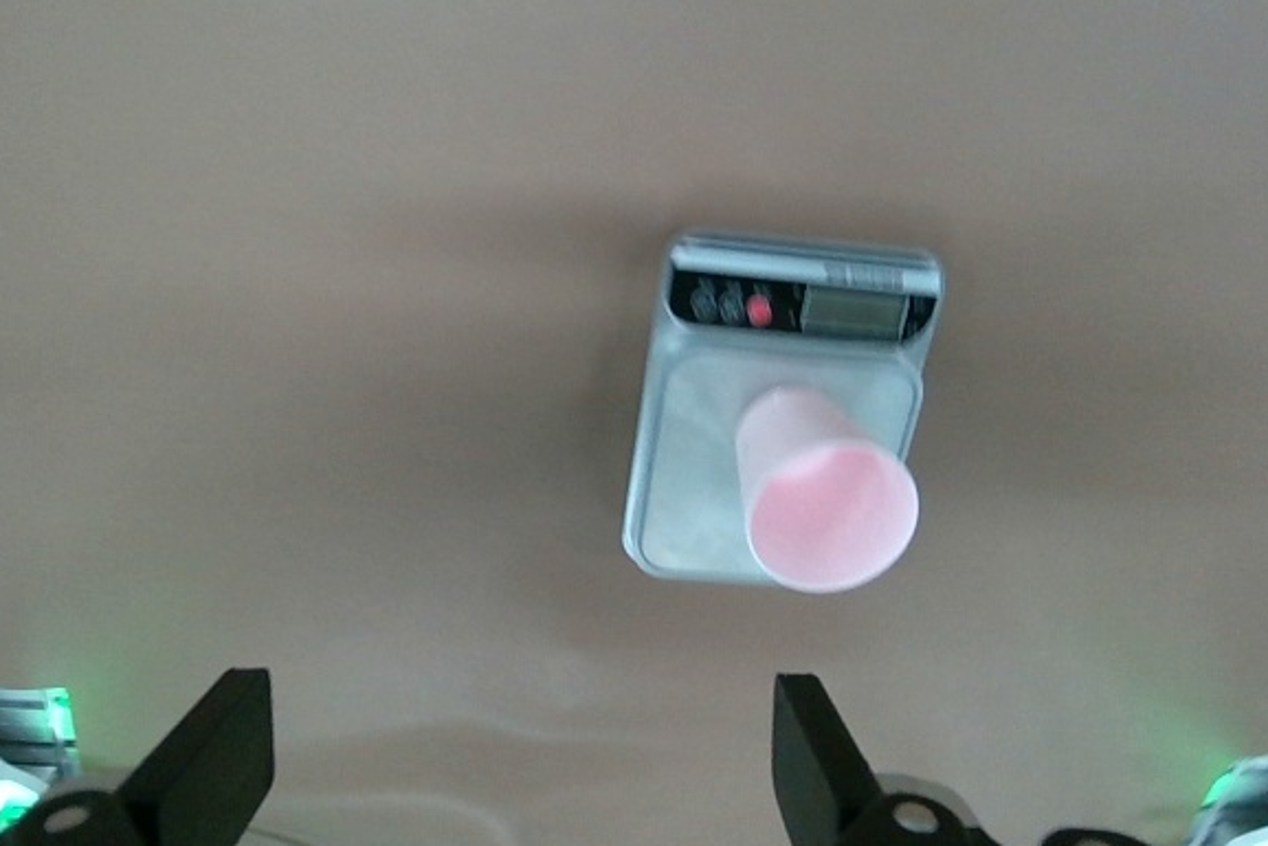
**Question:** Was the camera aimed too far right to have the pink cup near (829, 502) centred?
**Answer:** no

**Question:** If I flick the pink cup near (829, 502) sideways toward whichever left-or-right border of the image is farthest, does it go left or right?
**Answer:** left

